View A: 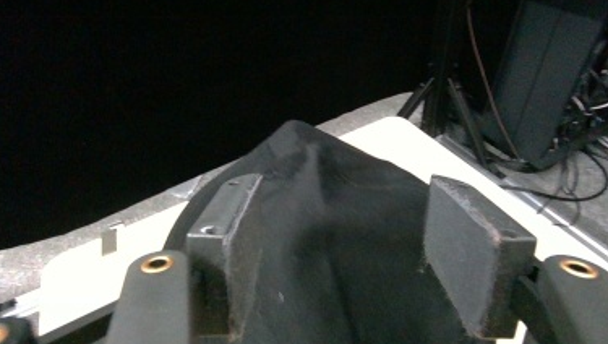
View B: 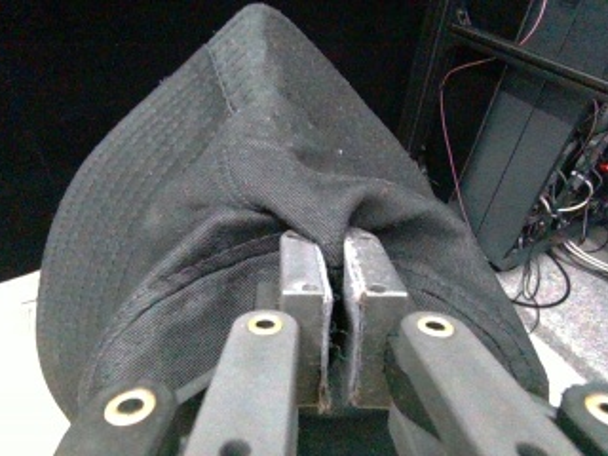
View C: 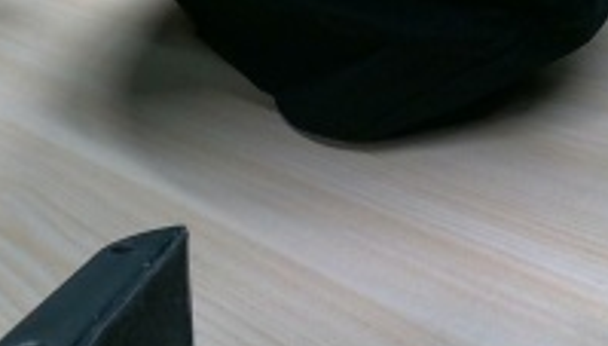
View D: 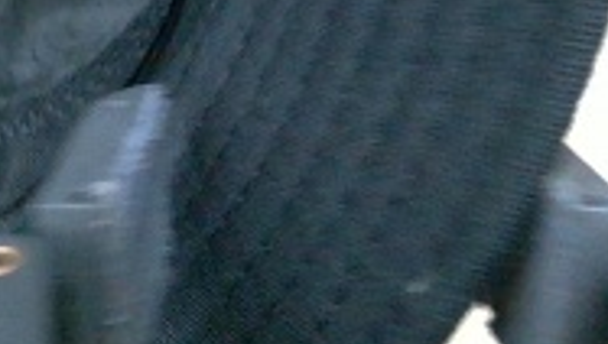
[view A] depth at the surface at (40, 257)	104.5 cm.
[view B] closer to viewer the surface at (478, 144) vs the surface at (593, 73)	The surface at (593, 73).
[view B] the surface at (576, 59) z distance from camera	106.1 cm.
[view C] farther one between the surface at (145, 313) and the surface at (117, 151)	The surface at (117, 151).
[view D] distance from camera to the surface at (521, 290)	8.3 cm.
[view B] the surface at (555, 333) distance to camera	136.0 cm.
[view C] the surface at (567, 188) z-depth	18.5 cm.
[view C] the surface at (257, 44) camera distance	22.8 cm.
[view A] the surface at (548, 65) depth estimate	112.7 cm.
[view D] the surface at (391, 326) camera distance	8.9 cm.
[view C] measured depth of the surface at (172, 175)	23.0 cm.
